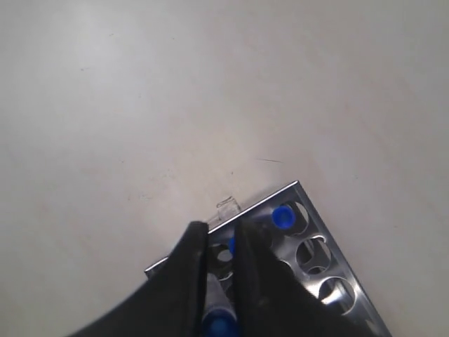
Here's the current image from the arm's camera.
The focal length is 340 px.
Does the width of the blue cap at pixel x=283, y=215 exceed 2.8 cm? No
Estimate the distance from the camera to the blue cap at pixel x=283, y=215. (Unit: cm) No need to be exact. 18 cm
